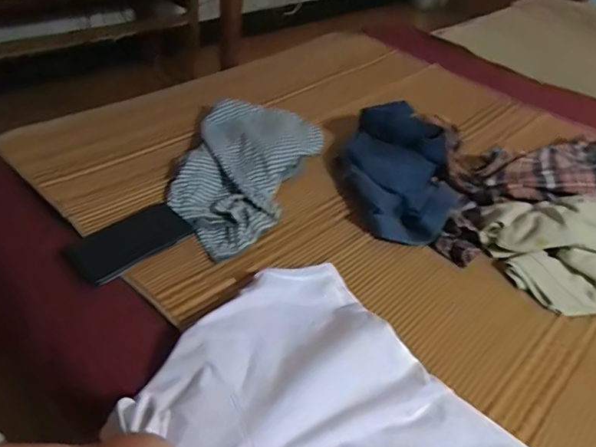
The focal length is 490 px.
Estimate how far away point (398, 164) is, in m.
0.76
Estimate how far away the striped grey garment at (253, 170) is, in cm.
79.0
